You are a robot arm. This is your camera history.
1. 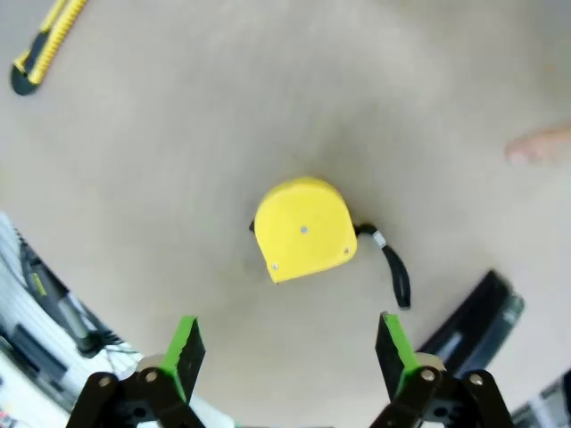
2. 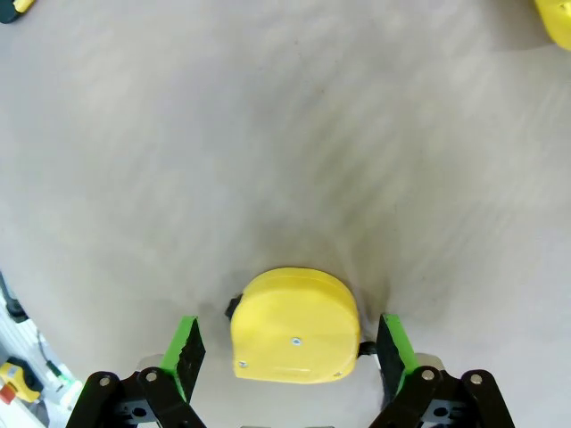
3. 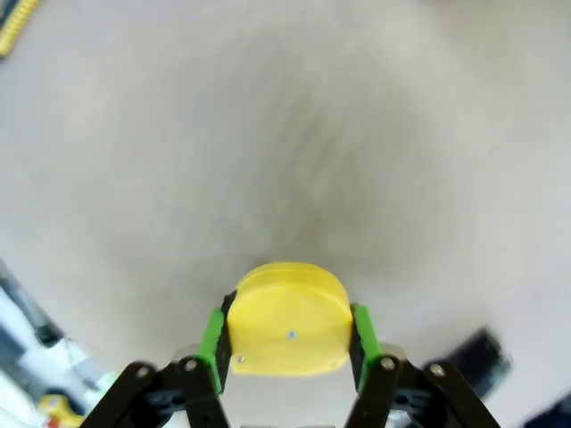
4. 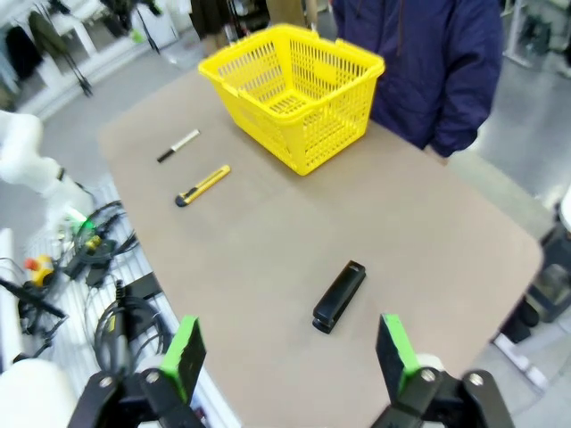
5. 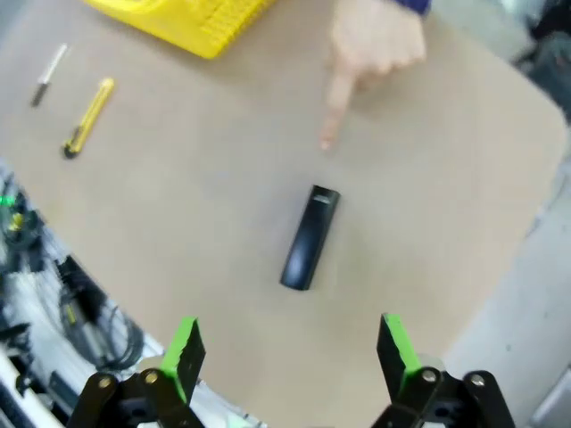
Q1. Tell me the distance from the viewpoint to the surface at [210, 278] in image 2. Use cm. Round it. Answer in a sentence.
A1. In camera coordinates, the surface at [210, 278] in image 2 has a depth of 15 cm.

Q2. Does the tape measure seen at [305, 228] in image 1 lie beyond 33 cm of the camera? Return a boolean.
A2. false

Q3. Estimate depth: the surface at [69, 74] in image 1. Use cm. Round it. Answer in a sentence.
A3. In camera coordinates, the surface at [69, 74] in image 1 has a depth of 18 cm.

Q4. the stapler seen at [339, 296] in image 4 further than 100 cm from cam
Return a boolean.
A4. false

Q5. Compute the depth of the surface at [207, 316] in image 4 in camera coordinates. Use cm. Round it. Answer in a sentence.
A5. The camera depth at the surface at [207, 316] in image 4 is 54 cm.

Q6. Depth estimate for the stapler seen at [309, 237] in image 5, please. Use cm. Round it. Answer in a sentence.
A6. The stapler seen at [309, 237] in image 5 lies at roughly 33 cm from the camera.

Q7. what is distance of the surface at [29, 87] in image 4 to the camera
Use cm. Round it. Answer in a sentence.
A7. The surface at [29, 87] in image 4 is at a depth of 293 cm.

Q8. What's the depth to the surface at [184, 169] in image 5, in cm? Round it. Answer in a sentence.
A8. The distance from the camera to the surface at [184, 169] in image 5 comes out to 40 cm.

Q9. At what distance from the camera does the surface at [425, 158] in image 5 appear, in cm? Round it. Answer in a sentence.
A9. The surface at [425, 158] in image 5 has a depth from the camera of 35 cm.

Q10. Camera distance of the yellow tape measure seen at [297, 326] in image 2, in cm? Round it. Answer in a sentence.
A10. Relative to the camera, the yellow tape measure seen at [297, 326] in image 2 sits at a depth of 13 cm.

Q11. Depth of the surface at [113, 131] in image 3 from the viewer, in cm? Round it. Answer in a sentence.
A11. The range from the camera to the surface at [113, 131] in image 3 is 15 cm.

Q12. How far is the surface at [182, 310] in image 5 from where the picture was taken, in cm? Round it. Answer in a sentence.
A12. Measured from the camera, the surface at [182, 310] in image 5 is 40 cm away.

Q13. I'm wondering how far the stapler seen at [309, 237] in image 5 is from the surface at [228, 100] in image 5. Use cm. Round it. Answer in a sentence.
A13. The actual distance between the surface at [228, 100] in image 5 and the stapler seen at [309, 237] in image 5 is close to 21 cm.

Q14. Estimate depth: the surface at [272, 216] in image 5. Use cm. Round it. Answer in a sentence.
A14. The surface at [272, 216] in image 5 is at a depth of 38 cm.

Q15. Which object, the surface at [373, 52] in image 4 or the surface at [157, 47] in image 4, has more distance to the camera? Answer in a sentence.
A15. In terms of distance to the camera, between the surface at [373, 52] in image 4 and the surface at [157, 47] in image 4 the larger belongs to the surface at [157, 47] in image 4.

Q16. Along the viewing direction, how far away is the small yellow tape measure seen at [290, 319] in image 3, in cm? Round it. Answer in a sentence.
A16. Relative to the camera, the small yellow tape measure seen at [290, 319] in image 3 sits at a depth of 13 cm.

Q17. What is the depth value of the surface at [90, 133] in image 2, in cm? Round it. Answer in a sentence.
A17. The camera sees the surface at [90, 133] in image 2 at a depth of 13 cm.

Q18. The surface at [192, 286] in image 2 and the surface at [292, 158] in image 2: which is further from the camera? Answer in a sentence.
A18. Looking at the surface at [192, 286] in image 2 and the surface at [292, 158] in image 2, the one further back is the surface at [192, 286] in image 2.

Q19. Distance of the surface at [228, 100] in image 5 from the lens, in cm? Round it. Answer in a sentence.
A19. The surface at [228, 100] in image 5 appears at a camera distance of 39 cm.

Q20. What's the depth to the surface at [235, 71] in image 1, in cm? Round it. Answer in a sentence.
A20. The range from the camera to the surface at [235, 71] in image 1 is 18 cm.

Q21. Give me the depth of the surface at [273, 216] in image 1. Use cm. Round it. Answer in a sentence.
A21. Seen from the camera, the surface at [273, 216] in image 1 lies at a depth of 19 cm.

